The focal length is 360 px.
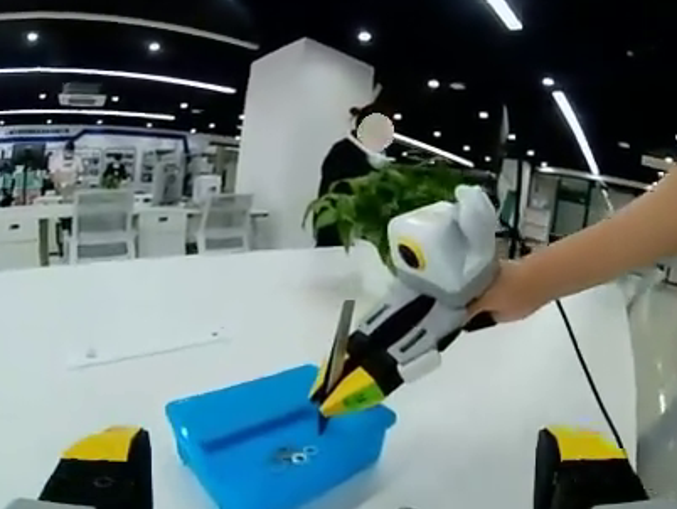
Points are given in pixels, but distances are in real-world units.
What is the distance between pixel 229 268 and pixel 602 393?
918 millimetres

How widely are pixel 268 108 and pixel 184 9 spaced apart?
1453 millimetres

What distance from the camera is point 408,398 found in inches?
15.83

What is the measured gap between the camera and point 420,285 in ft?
0.914

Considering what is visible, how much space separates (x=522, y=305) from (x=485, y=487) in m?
0.168

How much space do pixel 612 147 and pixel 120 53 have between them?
23.500 feet

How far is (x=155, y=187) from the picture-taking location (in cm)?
313.9

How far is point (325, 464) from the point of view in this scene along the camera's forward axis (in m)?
0.232

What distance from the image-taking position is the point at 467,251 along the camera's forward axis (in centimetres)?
24.4

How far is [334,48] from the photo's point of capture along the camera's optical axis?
11.469ft

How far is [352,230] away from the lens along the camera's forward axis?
2.666 ft

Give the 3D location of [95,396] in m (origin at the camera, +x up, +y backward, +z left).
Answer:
(-0.154, -0.303, 0.271)

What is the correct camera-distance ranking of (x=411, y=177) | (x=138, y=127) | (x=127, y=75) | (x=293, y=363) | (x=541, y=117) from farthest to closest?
(x=138, y=127)
(x=541, y=117)
(x=127, y=75)
(x=411, y=177)
(x=293, y=363)

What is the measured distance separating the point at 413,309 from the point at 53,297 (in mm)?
694

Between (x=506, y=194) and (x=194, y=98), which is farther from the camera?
(x=194, y=98)

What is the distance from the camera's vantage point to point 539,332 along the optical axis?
0.667m

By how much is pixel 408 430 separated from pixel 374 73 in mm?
4249

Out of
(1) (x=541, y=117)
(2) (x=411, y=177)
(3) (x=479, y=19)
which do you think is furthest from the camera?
(1) (x=541, y=117)

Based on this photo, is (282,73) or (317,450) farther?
(282,73)

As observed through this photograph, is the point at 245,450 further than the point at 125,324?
No

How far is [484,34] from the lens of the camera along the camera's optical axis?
280.5 centimetres

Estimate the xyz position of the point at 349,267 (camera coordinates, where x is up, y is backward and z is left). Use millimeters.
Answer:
(-40, -1145, -35)

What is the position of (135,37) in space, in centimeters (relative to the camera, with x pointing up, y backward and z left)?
(264.0, -317.6, 242.3)
